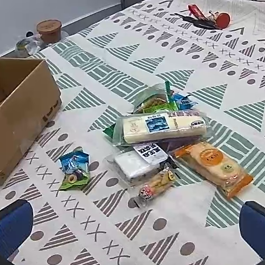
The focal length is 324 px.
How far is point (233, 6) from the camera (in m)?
0.78
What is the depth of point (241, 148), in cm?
44.2
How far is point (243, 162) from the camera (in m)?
0.42
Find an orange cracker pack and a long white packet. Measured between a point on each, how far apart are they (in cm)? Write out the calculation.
Orange cracker pack: pixel (217, 169), depth ≈ 39.1 cm
Long white packet: pixel (163, 128), depth ≈ 42.9 cm
Gap in the image plane ≈ 8.2 cm
Depth gap = 42.9 - 39.1 = 3.8 cm
Straight-line distance = √(gap in the image plane² + depth gap²) = √(8.2² + 3.8²) = 9.0 cm
